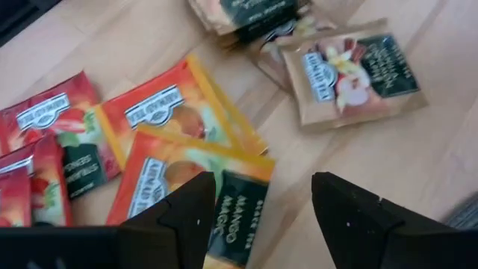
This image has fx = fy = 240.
As a diptych made by cutting this image in two, which panel omits the red tea sachet located at (55, 113), left or right? right
Viewing the camera frame through a mirror by mistake, on which side of the gripper would the red tea sachet located at (55, 113) seem to be, right or left? right
